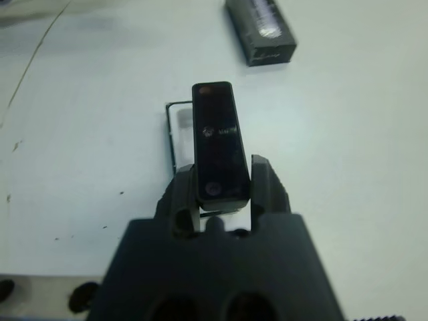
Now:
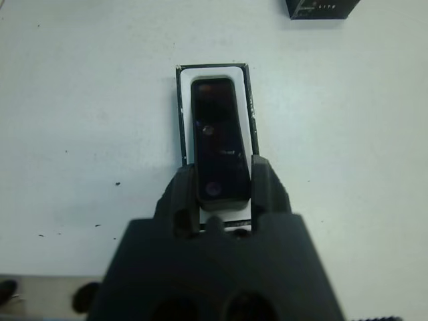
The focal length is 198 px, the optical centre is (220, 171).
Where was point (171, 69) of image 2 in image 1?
[161, 106]
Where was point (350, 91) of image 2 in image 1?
[299, 113]
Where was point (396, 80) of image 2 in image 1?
[335, 101]
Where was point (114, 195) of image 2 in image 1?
[117, 207]
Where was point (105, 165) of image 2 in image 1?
[110, 183]
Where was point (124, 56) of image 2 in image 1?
[124, 101]
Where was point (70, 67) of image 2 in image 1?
[81, 111]
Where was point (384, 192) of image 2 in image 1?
[339, 186]
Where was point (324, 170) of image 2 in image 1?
[288, 173]
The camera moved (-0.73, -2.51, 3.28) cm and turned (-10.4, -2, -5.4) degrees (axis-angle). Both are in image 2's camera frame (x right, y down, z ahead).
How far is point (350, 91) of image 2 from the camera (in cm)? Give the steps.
In image 1: (299, 113)
Lens distortion: small
With the camera's turn undone = (299, 113) rotated by (10.4, 2, 5.4) degrees = (321, 79)
Disparity in x = 321 - 350 = -29 px
Pixels from centre = 321 - 220 = 101 px
Depth = (focal length × move right - pixels from centre × move ahead) / disparity = (198 × (-0.73) - 101 × 3.28) / (-29) = (-144.54 - 331.28) / (-29) = -475.82 / (-29) = 16.4 cm
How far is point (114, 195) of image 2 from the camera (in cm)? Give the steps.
In image 1: (117, 207)
Lens distortion: small
With the camera's turn undone = (117, 207) rotated by (10.4, 2, 5.4) degrees = (126, 161)
Disparity in y = 161 - 195 = -34 px
Pixels from centre = 161 - 171 = -10 px
Depth = (focal length × move down - pixels from centre × move ahead) / disparity = (198 × (-2.51) - (-10) × 3.28) / (-34) = (-496.98 - (-32.8)) / (-34) = -464.18 / (-34) = 13.7 cm
